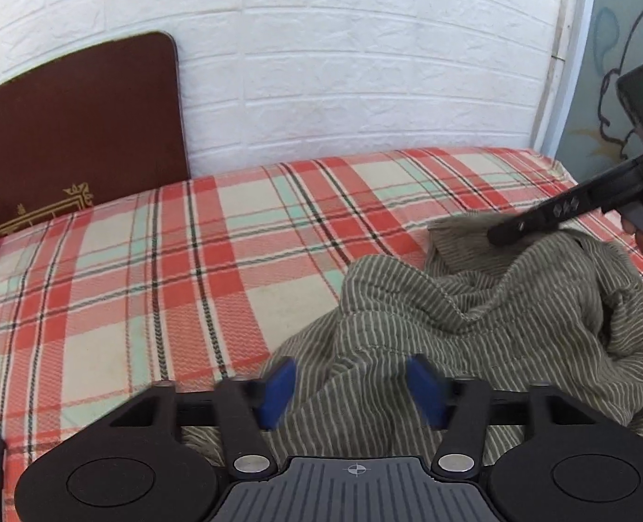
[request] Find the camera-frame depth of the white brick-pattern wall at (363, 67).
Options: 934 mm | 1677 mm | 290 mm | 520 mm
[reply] 520 mm
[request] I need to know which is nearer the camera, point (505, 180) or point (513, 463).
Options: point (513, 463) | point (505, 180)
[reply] point (513, 463)
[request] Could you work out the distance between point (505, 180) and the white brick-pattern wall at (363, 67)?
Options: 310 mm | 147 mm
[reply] 310 mm
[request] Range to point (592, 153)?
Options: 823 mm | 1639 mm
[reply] 823 mm
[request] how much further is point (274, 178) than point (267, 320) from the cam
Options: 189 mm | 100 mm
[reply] 189 mm
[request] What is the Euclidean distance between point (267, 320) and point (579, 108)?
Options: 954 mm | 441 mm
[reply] 954 mm
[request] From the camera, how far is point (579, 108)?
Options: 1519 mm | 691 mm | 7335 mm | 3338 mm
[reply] 691 mm
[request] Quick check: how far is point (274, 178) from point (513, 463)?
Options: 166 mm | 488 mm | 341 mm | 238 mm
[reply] 488 mm
